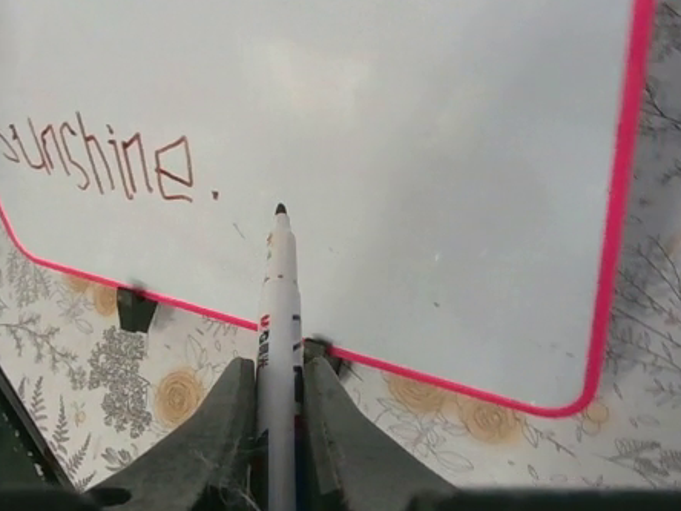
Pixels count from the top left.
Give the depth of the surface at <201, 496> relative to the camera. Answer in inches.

Approximately 2.8 inches.

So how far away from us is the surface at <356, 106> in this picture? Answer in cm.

Approximately 27.5 centimetres.

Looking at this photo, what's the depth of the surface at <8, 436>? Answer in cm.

Approximately 49.5 centimetres.

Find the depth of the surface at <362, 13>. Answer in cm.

Approximately 25.1 centimetres.

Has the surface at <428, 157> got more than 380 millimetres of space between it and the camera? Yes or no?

No.

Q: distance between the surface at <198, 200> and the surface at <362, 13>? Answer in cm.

Approximately 14.7 centimetres.

